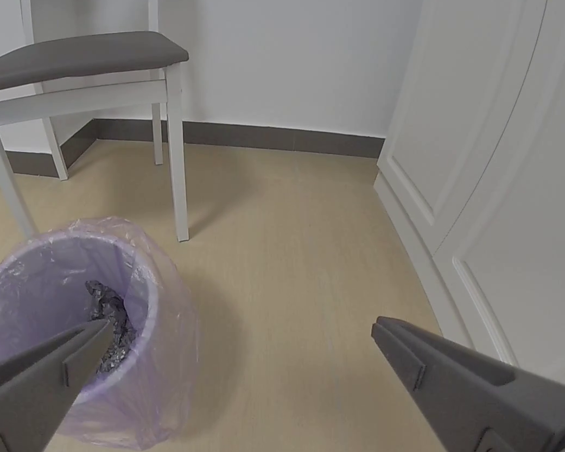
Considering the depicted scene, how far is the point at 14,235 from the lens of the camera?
534 mm

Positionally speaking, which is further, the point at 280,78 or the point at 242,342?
the point at 280,78

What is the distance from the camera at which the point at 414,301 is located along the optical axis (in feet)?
2.08

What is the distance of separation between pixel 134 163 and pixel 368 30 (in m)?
0.91

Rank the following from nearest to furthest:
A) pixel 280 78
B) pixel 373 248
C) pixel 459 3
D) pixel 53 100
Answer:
pixel 53 100 < pixel 459 3 < pixel 373 248 < pixel 280 78

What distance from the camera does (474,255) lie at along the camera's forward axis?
49.0cm

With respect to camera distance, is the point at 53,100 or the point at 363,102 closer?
the point at 53,100

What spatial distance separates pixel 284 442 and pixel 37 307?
16.20 inches

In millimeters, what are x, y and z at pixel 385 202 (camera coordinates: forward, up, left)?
(875, 68, -327)

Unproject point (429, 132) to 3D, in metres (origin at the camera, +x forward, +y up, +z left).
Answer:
(0.623, 0.212, -0.361)

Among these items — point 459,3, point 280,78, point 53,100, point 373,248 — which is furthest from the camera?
point 280,78

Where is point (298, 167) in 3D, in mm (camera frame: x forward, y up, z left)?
(981, 203, -60)

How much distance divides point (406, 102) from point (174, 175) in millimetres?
645

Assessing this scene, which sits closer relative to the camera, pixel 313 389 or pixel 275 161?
pixel 313 389

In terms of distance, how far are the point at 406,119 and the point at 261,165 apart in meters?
0.49

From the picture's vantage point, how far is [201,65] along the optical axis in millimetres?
809

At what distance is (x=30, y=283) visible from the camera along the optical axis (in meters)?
0.28

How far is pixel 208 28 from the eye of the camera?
72.9 centimetres

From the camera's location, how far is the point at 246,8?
0.70 metres

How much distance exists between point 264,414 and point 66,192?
2.577 feet

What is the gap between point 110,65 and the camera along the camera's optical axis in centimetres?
31.6

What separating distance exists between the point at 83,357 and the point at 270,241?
0.64 m

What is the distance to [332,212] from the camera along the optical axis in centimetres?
82.6
